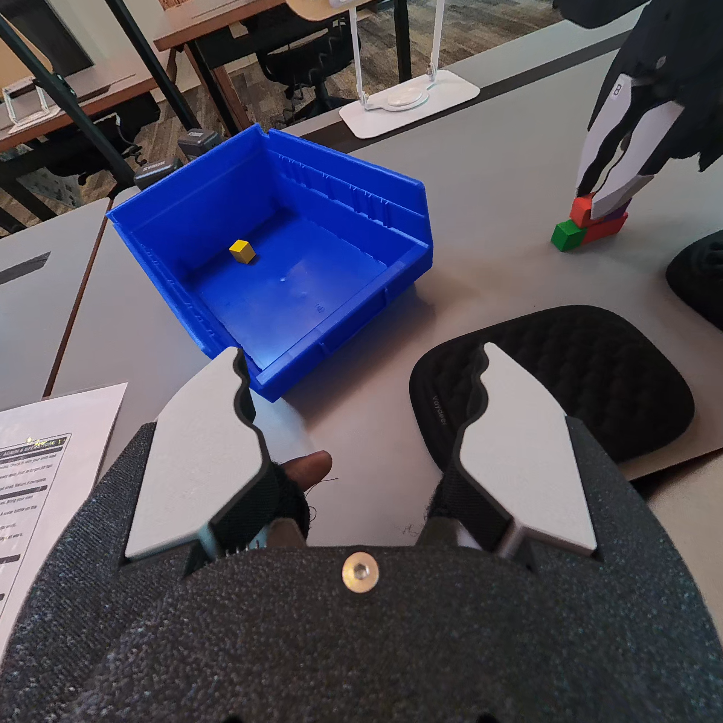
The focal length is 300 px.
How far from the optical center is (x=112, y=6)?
98.9 cm

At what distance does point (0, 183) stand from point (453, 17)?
374.8 cm

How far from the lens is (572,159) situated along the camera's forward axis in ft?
1.246

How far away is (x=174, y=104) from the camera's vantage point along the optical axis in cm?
121.7

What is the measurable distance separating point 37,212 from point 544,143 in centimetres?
257.8

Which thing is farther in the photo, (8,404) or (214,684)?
(8,404)

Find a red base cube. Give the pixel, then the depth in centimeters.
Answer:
(606, 231), 30.1 centimeters

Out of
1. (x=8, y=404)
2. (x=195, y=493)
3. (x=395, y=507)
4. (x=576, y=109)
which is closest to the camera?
(x=195, y=493)

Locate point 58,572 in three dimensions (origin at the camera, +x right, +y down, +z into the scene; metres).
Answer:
(-0.054, 0.037, 0.054)

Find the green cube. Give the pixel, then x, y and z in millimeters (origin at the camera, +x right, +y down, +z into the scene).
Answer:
(567, 234), at (199, -123, 293)

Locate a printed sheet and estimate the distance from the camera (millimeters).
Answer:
(47,450), 312 millimeters

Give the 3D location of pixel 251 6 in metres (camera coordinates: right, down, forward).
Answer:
(-0.419, -1.351, 1.155)

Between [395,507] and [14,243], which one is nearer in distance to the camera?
[395,507]

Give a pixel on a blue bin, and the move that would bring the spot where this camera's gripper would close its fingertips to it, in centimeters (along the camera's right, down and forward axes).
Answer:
[352, 188], offset (-0.9, -16.7, 16.3)

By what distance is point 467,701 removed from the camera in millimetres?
38

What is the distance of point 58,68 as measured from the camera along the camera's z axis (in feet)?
5.423

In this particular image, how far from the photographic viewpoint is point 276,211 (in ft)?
1.489

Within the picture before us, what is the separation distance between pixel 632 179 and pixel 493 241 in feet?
0.397

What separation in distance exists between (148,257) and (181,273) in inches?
4.34

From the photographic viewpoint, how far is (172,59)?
1.399 m

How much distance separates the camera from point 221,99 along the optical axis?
1.612m
